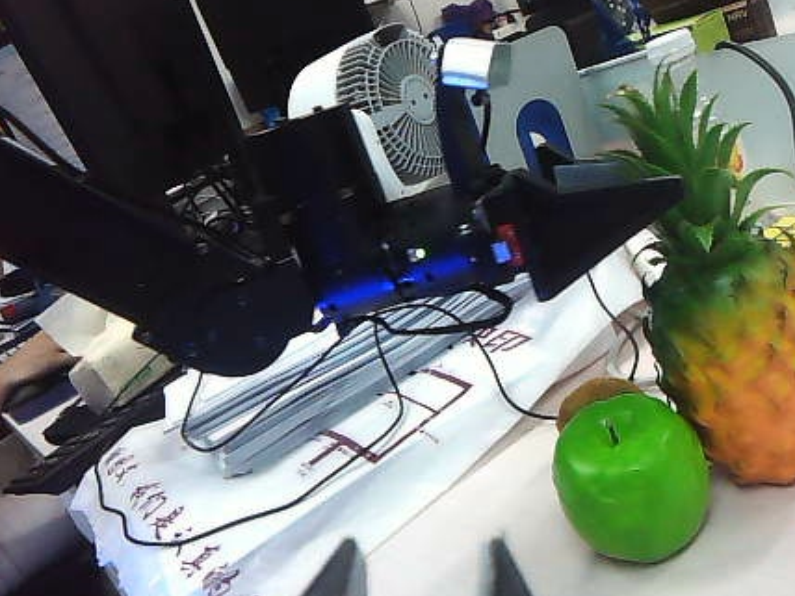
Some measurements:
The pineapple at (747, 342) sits 35 cm from the gripper's fingertips.
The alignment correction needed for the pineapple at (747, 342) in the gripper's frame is 12 cm to the right and 19 cm down.
